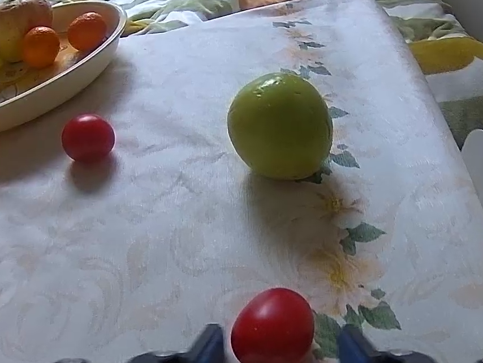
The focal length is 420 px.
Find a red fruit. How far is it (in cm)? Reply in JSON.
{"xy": [274, 329], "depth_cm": 14.6}
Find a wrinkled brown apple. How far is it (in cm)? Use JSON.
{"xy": [10, 20], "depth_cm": 27.4}
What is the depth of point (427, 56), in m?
0.502
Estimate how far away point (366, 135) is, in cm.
24.2
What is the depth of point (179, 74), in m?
0.293
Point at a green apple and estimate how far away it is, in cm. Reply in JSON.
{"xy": [280, 125], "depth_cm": 19.1}
